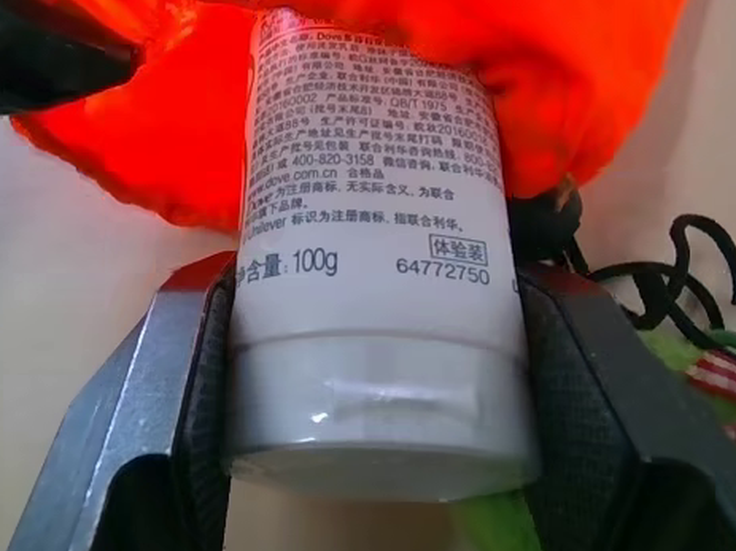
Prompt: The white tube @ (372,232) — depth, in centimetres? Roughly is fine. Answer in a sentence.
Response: The distance between the lens and the white tube @ (372,232) is 8 centimetres.

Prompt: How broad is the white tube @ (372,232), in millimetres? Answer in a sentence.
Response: The width across the white tube @ (372,232) works out to 36 millimetres.

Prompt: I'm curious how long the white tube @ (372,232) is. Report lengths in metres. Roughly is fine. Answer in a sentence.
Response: In real life, the white tube @ (372,232) is about 0.06 metres long.

